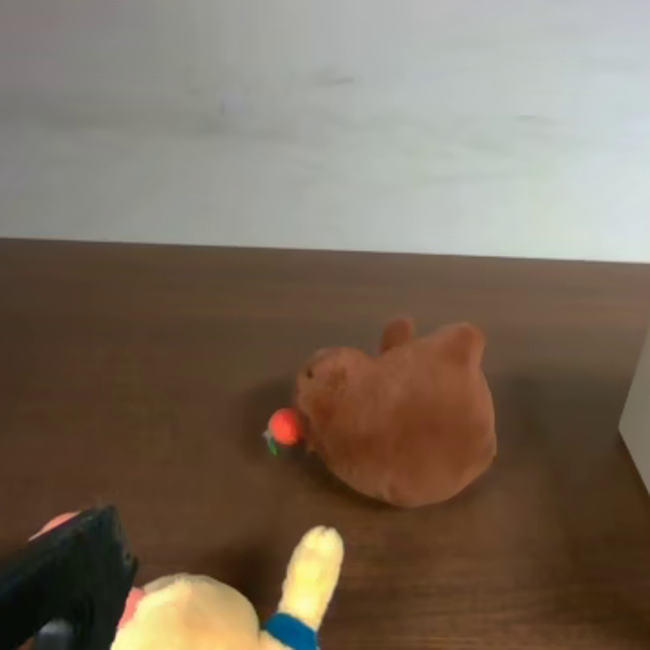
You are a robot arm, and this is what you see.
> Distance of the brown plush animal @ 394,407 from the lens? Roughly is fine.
12 inches
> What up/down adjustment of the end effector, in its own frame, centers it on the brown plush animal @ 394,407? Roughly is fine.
down: 4 inches
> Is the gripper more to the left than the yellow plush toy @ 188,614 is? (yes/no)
no
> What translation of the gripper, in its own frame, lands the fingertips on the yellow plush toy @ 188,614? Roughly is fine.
left: 3 inches / down: 4 inches / forward: 2 inches
